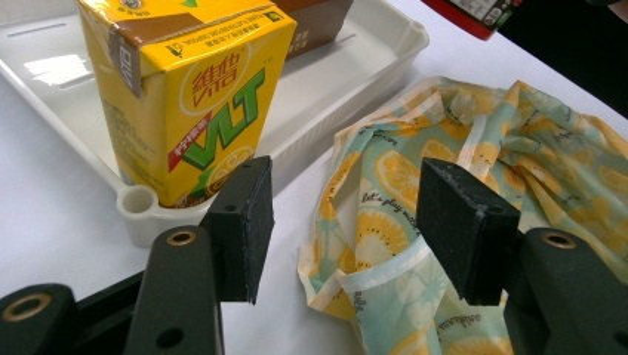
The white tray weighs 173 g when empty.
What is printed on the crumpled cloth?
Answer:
Fruit slices and lettering
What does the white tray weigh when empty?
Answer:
The white tray weighs 173 g when empty.
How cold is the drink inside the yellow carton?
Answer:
Can't tell from the photo
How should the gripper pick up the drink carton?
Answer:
Grip it gently by its sides so the carton isn't crushed.
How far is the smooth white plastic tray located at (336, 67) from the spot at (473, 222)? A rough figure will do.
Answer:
About 10 inches
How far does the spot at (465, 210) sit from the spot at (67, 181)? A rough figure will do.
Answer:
About 8 inches
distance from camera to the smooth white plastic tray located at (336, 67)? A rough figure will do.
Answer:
About 12 inches
